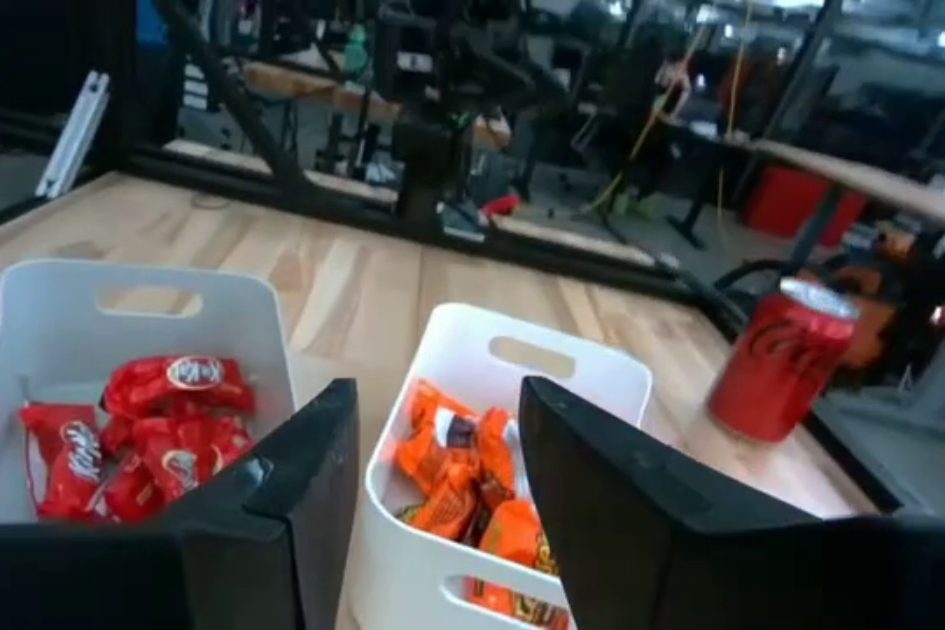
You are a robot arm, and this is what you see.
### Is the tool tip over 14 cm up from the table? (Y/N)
Y.

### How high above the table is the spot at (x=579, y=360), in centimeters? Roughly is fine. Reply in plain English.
It's 7 cm up.

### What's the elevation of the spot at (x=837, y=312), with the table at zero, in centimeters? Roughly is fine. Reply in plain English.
It's 12 cm up.

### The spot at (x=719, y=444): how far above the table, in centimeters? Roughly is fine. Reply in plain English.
Its height is 0 cm.

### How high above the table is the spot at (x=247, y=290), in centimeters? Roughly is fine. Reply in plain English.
Its height is 7 cm.

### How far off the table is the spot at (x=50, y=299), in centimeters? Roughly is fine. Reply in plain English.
It's 6 cm up.

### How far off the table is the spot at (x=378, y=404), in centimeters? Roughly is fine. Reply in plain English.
It's 0 cm up.

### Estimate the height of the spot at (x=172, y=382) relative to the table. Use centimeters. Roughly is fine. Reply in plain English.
Its height is 5 cm.

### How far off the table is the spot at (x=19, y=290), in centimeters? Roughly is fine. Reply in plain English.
It's 7 cm up.

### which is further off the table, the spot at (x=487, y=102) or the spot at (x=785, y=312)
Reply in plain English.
It's the spot at (x=487, y=102).

